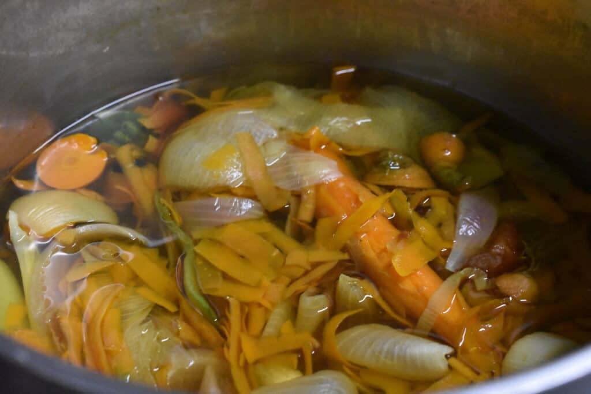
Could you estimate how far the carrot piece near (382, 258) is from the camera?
~375 millimeters.
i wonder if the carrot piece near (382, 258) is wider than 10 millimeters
Yes.
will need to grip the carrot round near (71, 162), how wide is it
~34 millimeters.
